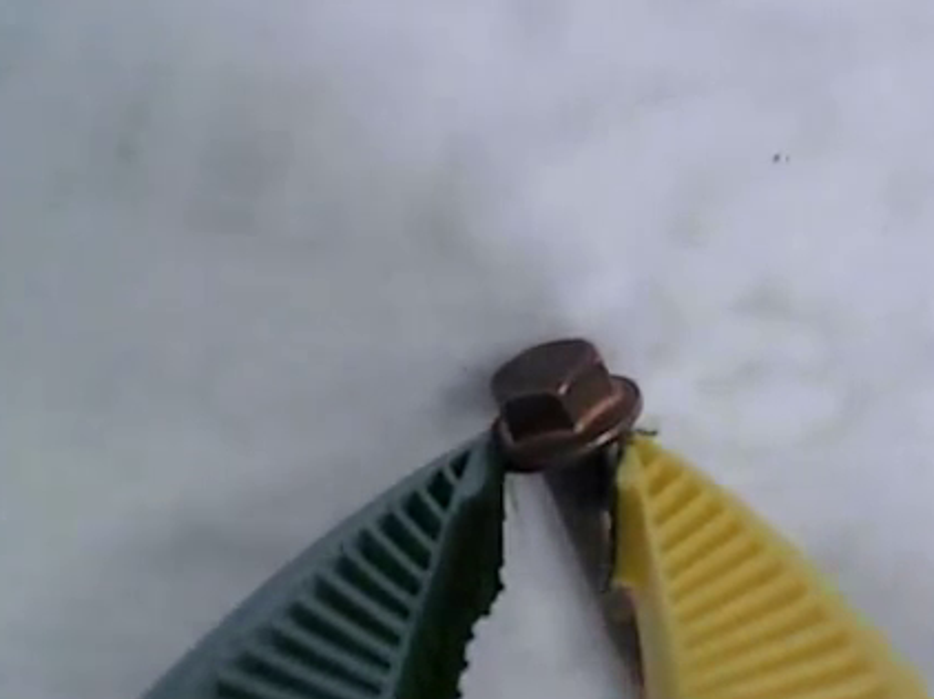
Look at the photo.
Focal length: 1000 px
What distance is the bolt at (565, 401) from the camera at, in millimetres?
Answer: 114 millimetres
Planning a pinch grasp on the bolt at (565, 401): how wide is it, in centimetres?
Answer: 1.6 centimetres
